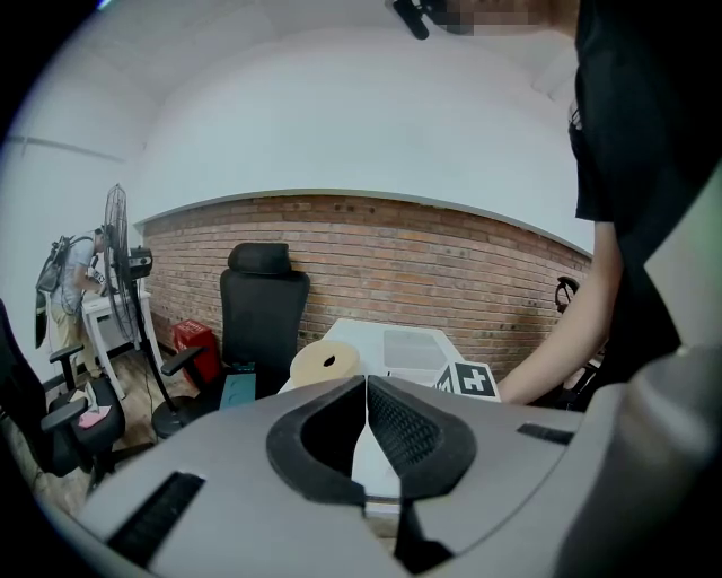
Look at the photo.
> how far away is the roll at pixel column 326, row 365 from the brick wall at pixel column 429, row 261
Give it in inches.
approx. 30.2 in
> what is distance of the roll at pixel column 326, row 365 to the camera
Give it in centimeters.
approx. 42.1 cm
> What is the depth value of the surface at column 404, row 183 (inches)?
approx. 28.3 in
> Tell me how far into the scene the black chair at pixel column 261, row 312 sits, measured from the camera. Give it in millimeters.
approx. 839 mm
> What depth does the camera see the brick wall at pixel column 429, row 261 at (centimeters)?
approx. 91.1 cm
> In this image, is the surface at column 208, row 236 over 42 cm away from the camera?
yes
